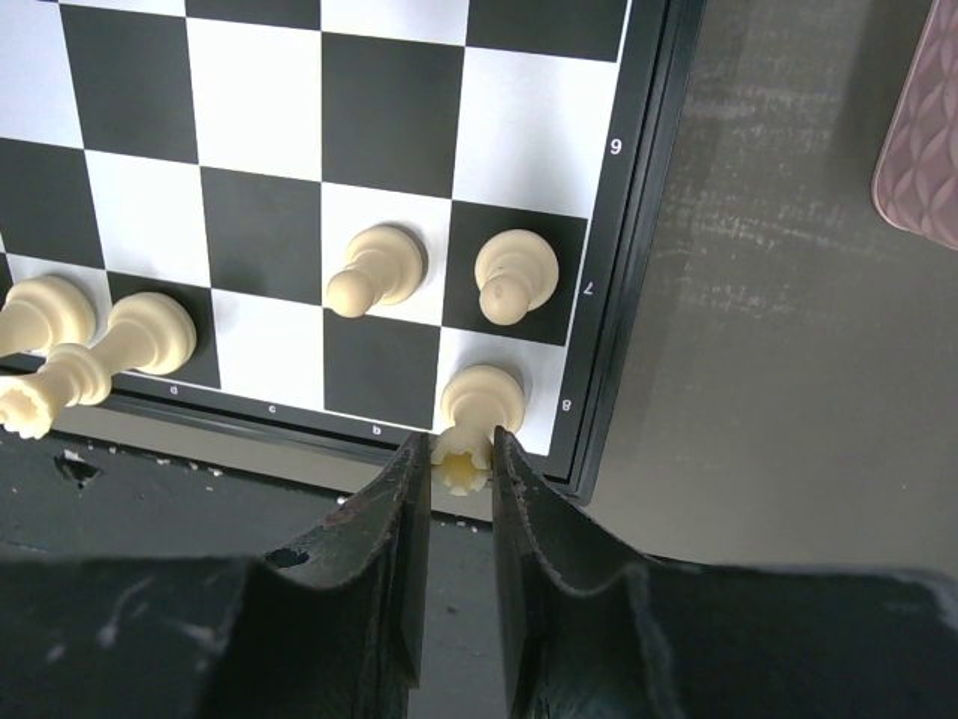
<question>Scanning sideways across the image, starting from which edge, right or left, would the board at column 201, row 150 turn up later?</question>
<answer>right</answer>
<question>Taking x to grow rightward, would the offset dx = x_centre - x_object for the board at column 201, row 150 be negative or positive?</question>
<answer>positive</answer>
